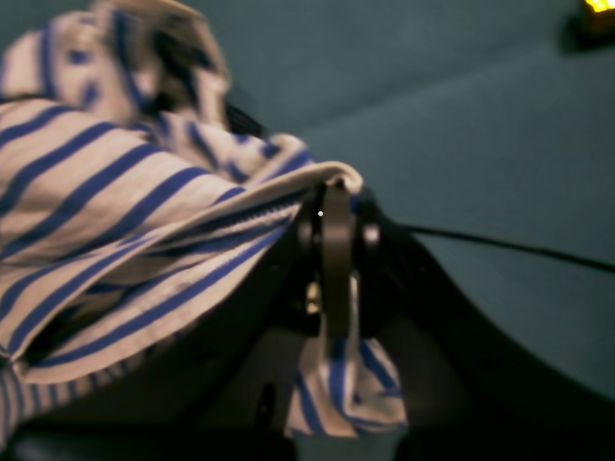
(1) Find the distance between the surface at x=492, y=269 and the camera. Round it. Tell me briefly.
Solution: The camera is 13 cm from the surface at x=492, y=269.
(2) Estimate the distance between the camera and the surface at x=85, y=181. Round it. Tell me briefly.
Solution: Roughly 13 cm.
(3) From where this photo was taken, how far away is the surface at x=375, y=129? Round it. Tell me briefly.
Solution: It's about 14 cm away.
